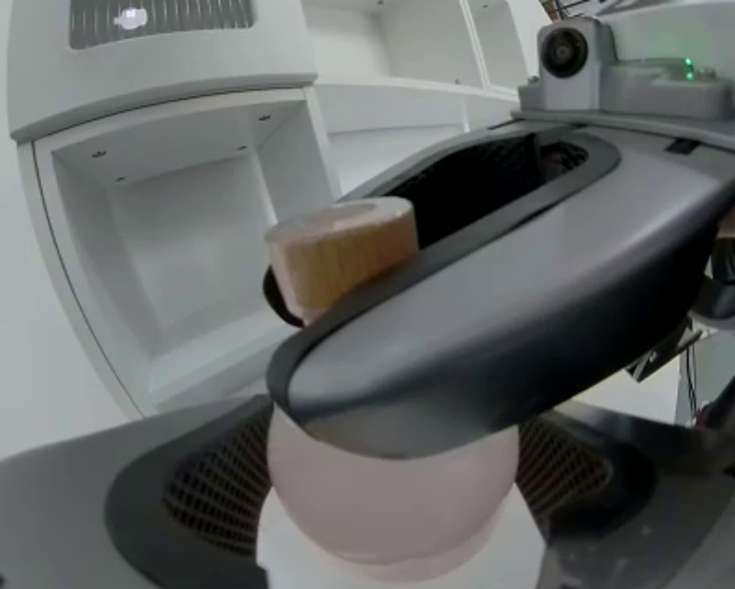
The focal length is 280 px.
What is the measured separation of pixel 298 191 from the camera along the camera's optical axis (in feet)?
1.234

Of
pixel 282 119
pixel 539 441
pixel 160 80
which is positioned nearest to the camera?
pixel 539 441

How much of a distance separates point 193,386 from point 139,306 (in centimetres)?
17.5

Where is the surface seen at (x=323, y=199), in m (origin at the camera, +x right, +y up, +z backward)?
(-0.055, 0.115, -0.325)

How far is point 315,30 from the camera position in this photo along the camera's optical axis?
0.459m

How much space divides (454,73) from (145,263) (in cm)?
71.8

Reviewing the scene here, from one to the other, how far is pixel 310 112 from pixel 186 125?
135mm

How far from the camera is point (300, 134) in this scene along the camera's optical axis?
305 mm

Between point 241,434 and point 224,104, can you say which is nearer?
point 241,434

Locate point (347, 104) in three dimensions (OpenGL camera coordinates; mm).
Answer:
(-35, 289, -370)

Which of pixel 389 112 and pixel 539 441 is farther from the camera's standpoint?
pixel 389 112

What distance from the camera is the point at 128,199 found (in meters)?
0.368

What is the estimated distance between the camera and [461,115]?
2.099ft

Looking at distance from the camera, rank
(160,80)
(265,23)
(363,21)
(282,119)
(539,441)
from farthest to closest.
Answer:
(363,21) > (282,119) > (265,23) > (160,80) > (539,441)

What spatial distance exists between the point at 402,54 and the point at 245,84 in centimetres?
54.9

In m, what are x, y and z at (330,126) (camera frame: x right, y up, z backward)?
(-0.076, 0.324, -0.484)

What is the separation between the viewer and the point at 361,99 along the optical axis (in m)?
0.356

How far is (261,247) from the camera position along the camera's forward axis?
52.5 cm

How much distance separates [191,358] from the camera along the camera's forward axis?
0.928ft

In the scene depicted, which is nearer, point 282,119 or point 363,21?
point 282,119

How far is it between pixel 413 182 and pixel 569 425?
3.47 inches

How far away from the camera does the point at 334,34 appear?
48.5 cm

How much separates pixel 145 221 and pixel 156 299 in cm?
13.3
